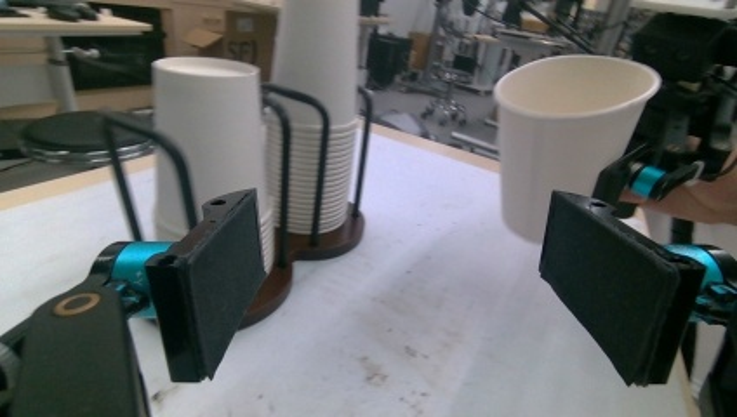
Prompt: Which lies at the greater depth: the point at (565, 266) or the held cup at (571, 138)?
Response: held cup at (571, 138)

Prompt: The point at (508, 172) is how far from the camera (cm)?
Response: 22

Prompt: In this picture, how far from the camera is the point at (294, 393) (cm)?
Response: 21

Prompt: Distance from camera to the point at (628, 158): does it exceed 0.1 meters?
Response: yes

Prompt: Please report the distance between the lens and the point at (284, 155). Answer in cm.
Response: 24

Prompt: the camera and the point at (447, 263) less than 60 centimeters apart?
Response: yes

